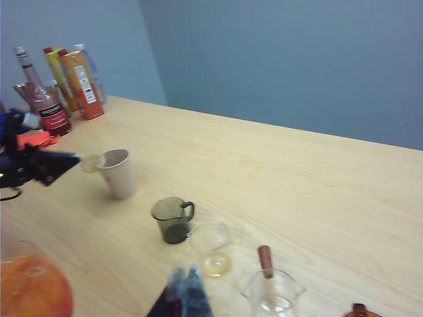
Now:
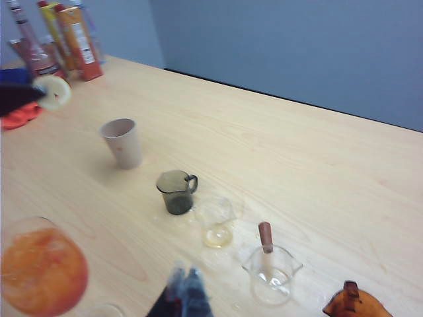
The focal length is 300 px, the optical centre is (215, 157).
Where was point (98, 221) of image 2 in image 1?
[92, 254]
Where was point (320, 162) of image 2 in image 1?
[319, 184]
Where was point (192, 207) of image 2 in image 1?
[188, 234]
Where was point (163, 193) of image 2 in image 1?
[158, 221]
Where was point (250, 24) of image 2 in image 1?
[246, 62]
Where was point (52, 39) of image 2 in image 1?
[56, 82]
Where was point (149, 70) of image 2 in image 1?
[149, 107]
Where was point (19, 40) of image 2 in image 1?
[24, 84]
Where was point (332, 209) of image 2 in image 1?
[335, 230]
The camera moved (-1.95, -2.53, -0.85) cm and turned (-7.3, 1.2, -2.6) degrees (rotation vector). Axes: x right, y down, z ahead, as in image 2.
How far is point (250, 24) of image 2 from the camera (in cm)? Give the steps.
Same point in image 1: (246, 62)
Lens distortion: small
Without the rotation = (246, 62) rotated by (7.3, -1.2, 2.6) degrees = (246, 20)
Parallax in x = 246 - 250 = -4 px, too small to triangulate
Estimated depth ~ 179.4 cm
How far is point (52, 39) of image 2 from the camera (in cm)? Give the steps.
Same point in image 1: (56, 82)
Lens distortion: small
Without the rotation = (56, 82) rotated by (7.3, -1.2, 2.6) degrees = (45, 31)
Parallax in y = 31 - 39 = -8 px, too small to triangulate
Estimated depth ~ 110.0 cm
